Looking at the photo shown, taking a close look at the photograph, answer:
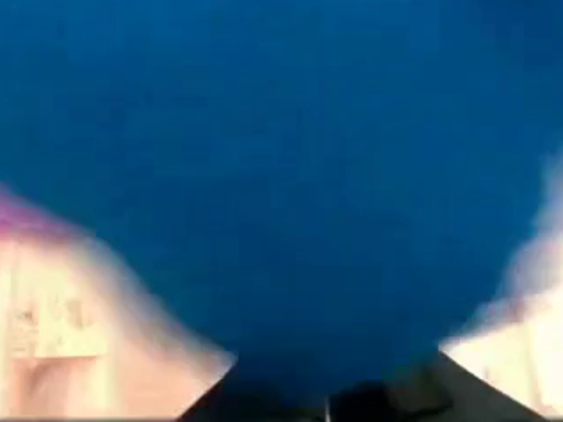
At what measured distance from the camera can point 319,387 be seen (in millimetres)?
68

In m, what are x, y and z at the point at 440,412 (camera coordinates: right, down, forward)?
(0.017, 0.021, 0.061)

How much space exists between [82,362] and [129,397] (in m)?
0.028

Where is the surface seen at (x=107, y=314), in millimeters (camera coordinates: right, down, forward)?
(-86, 51, 283)

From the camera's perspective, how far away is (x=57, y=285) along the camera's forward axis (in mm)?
283

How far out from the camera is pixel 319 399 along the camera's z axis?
0.067 metres

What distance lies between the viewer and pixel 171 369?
0.279m

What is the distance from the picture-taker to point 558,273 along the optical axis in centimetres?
33.6

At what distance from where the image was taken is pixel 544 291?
0.330 meters

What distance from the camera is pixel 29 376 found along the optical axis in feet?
0.873

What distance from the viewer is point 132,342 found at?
0.919ft

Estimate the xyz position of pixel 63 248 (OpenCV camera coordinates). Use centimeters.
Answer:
(-11.1, 1.9, 29.0)

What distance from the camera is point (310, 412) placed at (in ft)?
0.202

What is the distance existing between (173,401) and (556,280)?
0.223 meters
